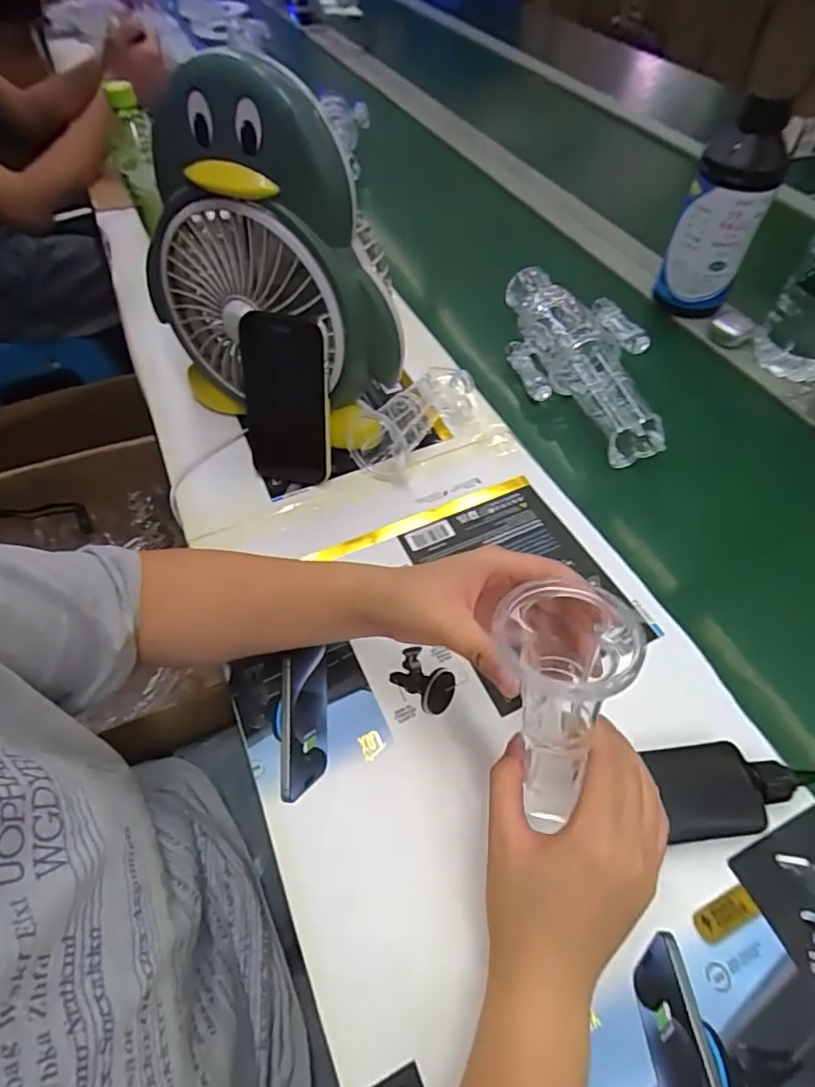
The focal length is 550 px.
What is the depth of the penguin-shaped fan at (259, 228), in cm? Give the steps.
Edge pixels: (212, 49), (335, 410)
Physical size ≈ 34.1 cm
Apparent size = √((335 - 212)² + (410 - 49)²) = 381 px
Distance = focal length × physical size / apparent size = 550 × 34.1 / 381 = 49.2 cm
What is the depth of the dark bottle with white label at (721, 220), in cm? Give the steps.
Edge pixels: (775, 100), (672, 313)
Physical size ≈ 26.8 cm
Apparent size = √((775 - 672)² + (313 - 100)²) = 237 px
Distance = focal length × physical size / apparent size = 550 × 26.8 / 237 = 62.2 cm
